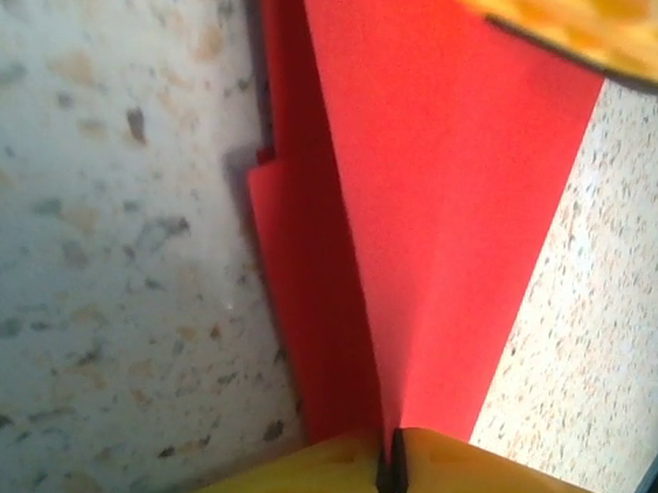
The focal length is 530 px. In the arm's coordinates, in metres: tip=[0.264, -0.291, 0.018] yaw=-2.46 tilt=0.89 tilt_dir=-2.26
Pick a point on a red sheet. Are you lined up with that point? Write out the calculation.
Red sheet: pixel (430, 130)
Going straight down, the gripper lands at: (362, 436)
Error right in the image ~ 0.016 m
Error up in the image ~ 0.054 m
Image right, in the arm's axes = (cos(yaw), sin(yaw)) = (cos(-2.46), sin(-2.46)) = (-0.777, -0.630)
Image up, in the arm's axes = (-sin(yaw), cos(yaw)) = (0.630, -0.777)
Move = error right * image right + error up * image up = 0.016 * (-0.777, -0.630) + 0.054 * (0.630, -0.777) = (0.022, -0.052) m
Target = tip + move = (0.264, -0.291) + (0.022, -0.052) = (0.286, -0.343) m
Distance to move = sqrt(0.022**2 + (-0.052)**2) = 0.056 m
Lined up (within 0.02 m)? 0.056 >= 0.02, so no
